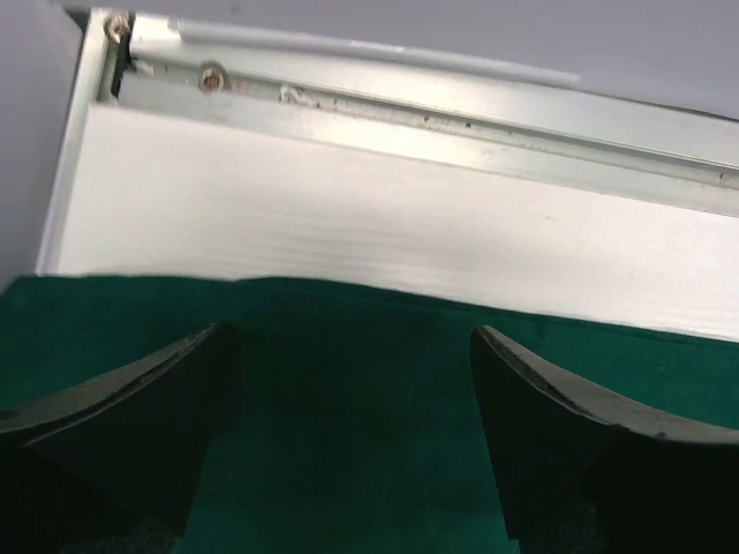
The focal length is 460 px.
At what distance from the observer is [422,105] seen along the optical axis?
0.19 m

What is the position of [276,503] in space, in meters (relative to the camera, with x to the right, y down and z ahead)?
(-0.032, 0.079, 0.161)

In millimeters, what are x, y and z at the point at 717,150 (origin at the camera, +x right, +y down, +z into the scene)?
(149, -56, 191)

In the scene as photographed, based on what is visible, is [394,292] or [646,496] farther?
[394,292]

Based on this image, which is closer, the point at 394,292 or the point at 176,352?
the point at 176,352

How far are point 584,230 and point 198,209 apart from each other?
147 mm

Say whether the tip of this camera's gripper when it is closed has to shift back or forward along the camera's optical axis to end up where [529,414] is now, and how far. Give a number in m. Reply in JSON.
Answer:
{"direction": "back", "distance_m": 0.051}

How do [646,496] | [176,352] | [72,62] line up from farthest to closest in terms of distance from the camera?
[72,62]
[176,352]
[646,496]

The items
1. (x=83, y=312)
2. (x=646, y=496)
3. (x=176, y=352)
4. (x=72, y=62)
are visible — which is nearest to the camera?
(x=646, y=496)

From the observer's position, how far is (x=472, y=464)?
16.5 centimetres

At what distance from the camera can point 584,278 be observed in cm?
17.3

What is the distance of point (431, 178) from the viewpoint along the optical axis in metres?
0.17

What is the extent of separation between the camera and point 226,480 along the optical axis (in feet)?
0.53

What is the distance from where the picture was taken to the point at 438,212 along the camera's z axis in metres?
0.17

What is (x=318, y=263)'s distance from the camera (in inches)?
6.61

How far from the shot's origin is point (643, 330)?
0.17m

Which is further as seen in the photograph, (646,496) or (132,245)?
(132,245)

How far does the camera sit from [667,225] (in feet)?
0.58

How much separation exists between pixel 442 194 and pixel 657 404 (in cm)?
11.3

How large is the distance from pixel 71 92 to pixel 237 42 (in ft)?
0.23

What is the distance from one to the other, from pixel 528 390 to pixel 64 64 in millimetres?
209

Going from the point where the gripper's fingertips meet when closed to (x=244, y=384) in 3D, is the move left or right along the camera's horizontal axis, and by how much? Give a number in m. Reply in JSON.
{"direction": "left", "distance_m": 0.039}

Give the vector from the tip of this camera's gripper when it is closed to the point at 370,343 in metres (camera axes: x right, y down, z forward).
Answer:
(0.006, 0.005, 0.015)

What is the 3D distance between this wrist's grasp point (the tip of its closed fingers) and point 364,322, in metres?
0.02

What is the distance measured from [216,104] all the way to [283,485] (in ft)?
0.49

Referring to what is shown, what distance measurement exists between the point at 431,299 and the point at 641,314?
0.270ft

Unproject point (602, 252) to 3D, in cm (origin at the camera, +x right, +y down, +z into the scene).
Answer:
(9.1, -1.2, 17.4)
